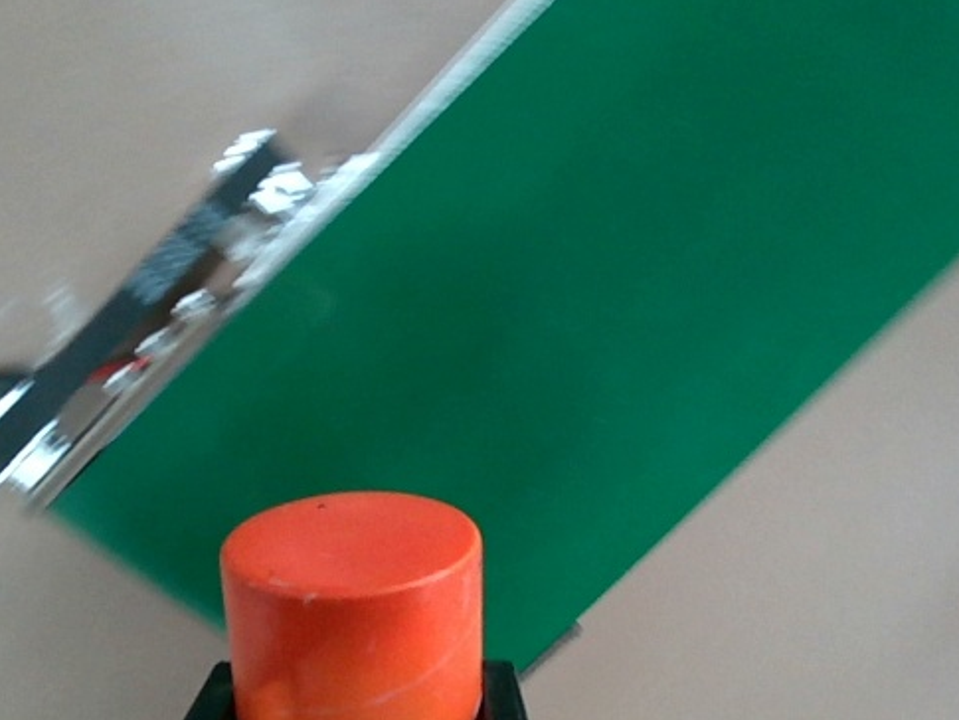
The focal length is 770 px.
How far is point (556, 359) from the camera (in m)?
0.22
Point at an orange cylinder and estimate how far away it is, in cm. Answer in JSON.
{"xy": [352, 590], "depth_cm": 11.8}
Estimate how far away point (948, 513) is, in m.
0.36
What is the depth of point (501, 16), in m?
0.25
